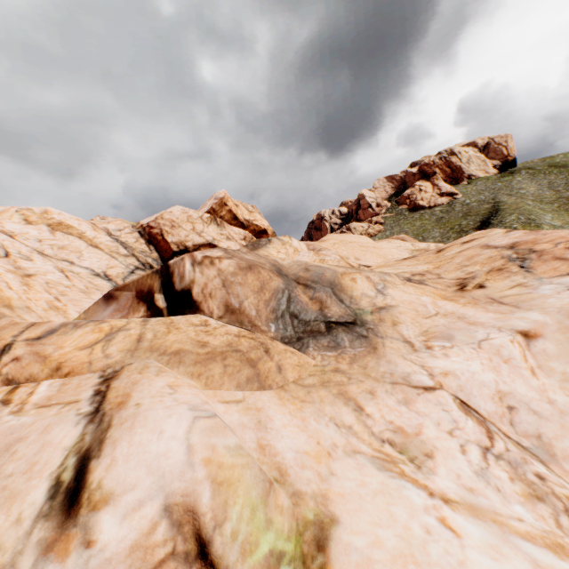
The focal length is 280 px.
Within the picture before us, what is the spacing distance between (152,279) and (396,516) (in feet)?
28.5

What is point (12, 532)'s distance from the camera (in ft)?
10.3

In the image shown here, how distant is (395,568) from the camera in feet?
11.2

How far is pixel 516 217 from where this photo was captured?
155 feet

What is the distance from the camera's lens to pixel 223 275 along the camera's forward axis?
9484 mm

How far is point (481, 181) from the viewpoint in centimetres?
7438

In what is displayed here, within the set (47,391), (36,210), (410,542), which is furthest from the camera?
(36,210)

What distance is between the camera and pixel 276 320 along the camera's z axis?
32.4 feet

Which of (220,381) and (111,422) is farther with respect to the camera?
(220,381)

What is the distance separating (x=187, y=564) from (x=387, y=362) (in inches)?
249

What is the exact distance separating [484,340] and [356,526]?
6.77m

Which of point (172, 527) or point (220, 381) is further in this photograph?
point (220, 381)

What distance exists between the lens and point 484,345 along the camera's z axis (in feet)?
26.8

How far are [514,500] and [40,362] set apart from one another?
383 inches

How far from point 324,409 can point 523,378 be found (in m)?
5.20

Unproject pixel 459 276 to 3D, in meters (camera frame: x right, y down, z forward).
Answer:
(8.26, -0.40, 13.45)

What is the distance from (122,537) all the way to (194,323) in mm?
5812

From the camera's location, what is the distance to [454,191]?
239 ft

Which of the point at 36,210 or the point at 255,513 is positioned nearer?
the point at 255,513

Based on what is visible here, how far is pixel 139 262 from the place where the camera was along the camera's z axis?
19781 millimetres

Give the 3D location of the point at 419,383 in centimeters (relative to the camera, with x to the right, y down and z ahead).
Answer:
(346, 255, 732)

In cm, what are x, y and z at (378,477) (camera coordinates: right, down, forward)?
(163, 336, 494)

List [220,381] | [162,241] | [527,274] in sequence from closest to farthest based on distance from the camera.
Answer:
[220,381] < [527,274] < [162,241]
